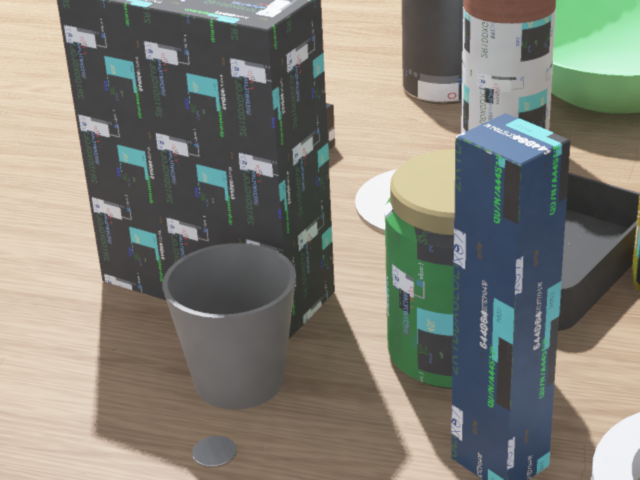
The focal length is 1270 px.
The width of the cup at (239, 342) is 7 cm.
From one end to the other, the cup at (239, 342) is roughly 10 cm.
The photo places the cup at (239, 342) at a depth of 73 cm.
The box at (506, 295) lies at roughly 62 cm from the camera.
